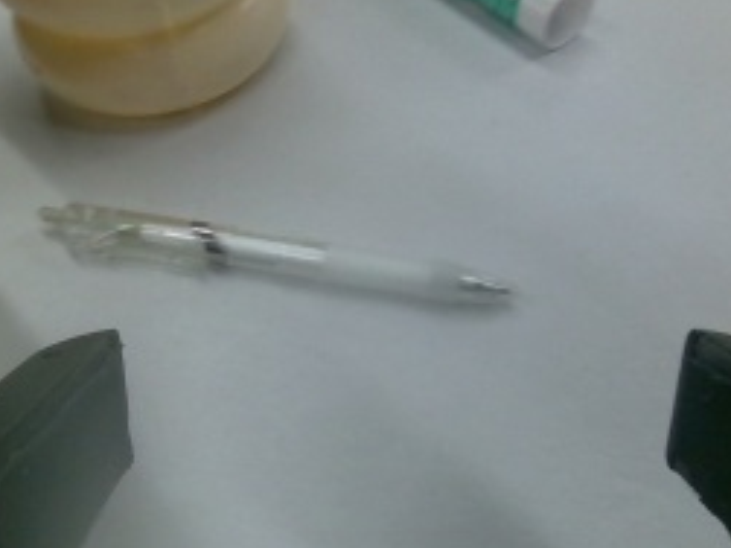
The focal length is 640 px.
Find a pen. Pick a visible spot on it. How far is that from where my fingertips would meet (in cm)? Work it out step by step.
Where the fingertips would meet: pixel (393, 353), depth ≈ 11.2 cm
Pen: pixel (106, 234), depth ≈ 19.4 cm
Forward = object depth - fingertip depth = 19.4 - 11.2 = 8.2 cm
Right of the fingertips ≈ -8.1 cm
Down from the fingertips ≈ -3.1 cm
Distance = √(forward² + right² + down²) = √(8.2² + (-8.1)² + (-3.1)²) = 11.9 cm
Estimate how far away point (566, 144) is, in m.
0.21
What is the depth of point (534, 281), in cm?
18.0
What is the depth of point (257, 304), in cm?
18.3
